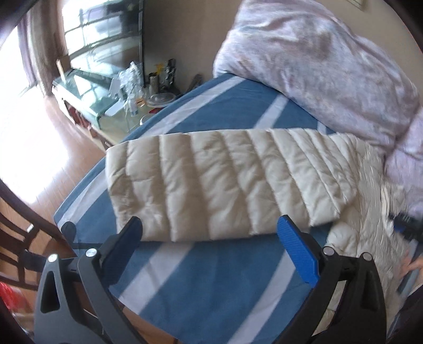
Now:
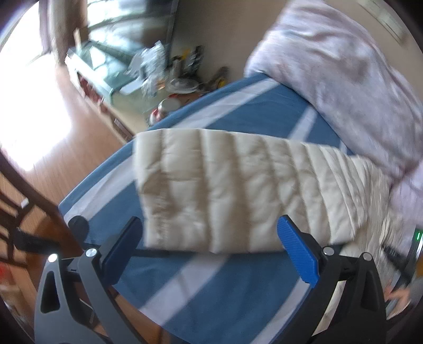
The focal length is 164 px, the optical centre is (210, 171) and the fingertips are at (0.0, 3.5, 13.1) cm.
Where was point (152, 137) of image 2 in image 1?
[118, 149]
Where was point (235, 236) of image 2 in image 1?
[190, 224]
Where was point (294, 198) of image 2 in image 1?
[256, 183]
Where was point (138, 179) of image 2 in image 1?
[108, 184]
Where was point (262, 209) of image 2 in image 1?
[218, 197]
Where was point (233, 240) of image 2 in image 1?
[189, 228]
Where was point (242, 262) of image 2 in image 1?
[207, 250]
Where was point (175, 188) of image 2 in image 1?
[136, 187]
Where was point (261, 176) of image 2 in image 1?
[215, 167]
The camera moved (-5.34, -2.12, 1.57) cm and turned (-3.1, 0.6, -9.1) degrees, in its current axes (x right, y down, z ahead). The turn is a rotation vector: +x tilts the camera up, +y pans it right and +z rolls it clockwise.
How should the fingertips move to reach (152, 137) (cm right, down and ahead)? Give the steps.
In image 1: (118, 149)
Lens distortion: too large to triangulate
Depth by eye ≈ 17.7 cm
Right of the camera ≈ -6.7 cm
Down from the camera ≈ -3.9 cm
From the fingertips = (right, down, depth) - fingertips = (-6.7, -3.9, 17.7) - (0.0, 3.5, 13.1) = (-6.7, -7.4, 4.6) cm
Between the fingers? no
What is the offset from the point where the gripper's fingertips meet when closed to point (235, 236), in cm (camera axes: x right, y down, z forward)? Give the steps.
In image 1: (190, 224)
Lens distortion: small
With the camera's turn undone = (190, 224) rotated by (3.1, -0.6, 9.1) degrees = (181, 211)
Parallax in x = 181 - 235 = -54 px
Pixels from centre = 181 - 210 = -29 px
Depth = (focal length · move right - pixels from centre · move ahead) / parallax = (164 · (-5.34) - (-29) · 1.57) / (-54) = (-875.76 - (-45.53)) / (-54) = -830.23 / (-54) = 15.4 cm
Right of the camera ≈ 2.5 cm
Down from the camera ≈ 6.5 cm
From the fingertips = (right, down, depth) - fingertips = (2.5, 6.5, 15.4) - (0.0, 3.5, 13.1) = (2.5, 3.0, 2.3) cm
Between the fingers? no
